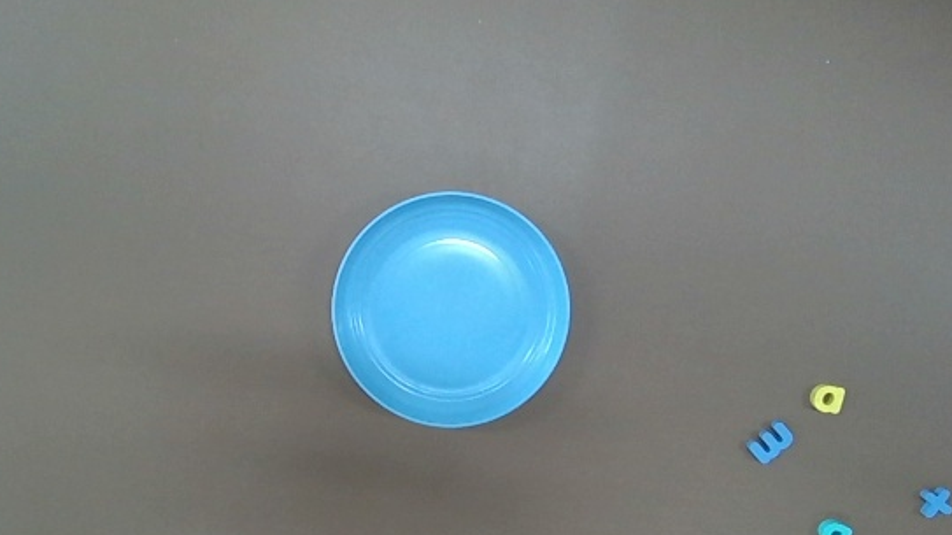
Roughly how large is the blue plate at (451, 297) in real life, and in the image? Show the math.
Physical span: about 19.7 cm
Edge pixels: (368, 392), (534, 226)
Apparent span = sqrt((534 - 368)^2 + (392 - 226)^2) = 235 px
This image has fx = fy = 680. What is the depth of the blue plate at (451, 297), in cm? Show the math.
Depth = focal length * physical span / apparent span = 680 * 19.7 / 235 = 57.0 cm
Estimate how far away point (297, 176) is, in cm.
57.3
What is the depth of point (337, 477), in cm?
61.7
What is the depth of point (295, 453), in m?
0.614
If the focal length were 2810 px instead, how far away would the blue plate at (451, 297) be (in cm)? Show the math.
Depth = focal length * physical span / apparent span = 2810 * 19.7 / 235 = 235.6 cm
